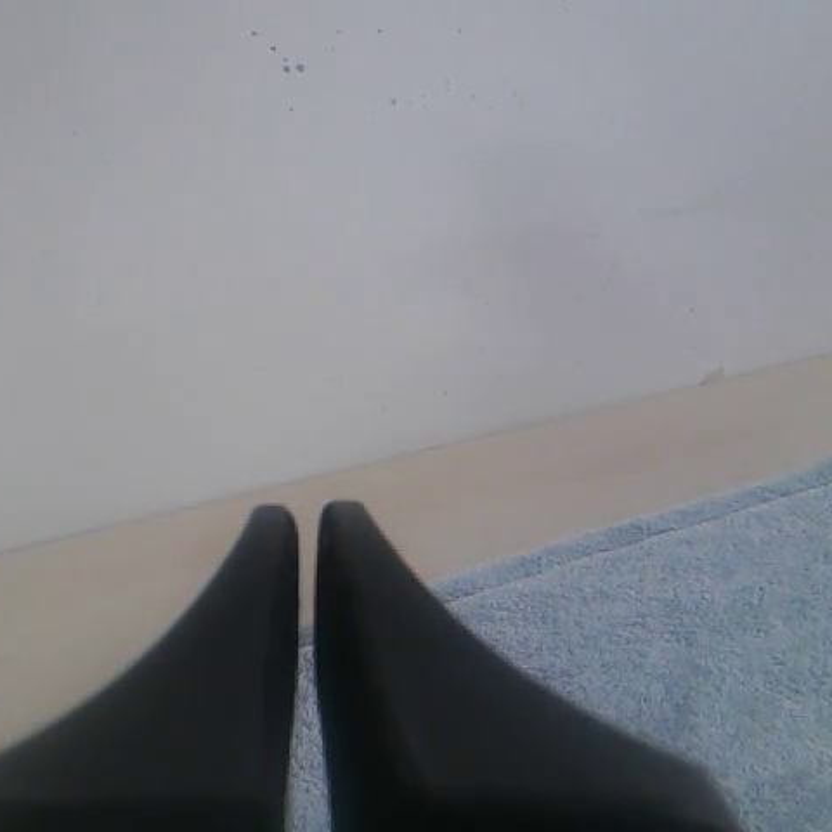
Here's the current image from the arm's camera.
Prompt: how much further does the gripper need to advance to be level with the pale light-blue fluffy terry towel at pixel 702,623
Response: 0.271 meters

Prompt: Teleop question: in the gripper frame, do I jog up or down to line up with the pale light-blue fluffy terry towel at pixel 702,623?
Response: Down

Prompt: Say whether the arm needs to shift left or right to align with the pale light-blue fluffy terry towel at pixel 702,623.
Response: Right

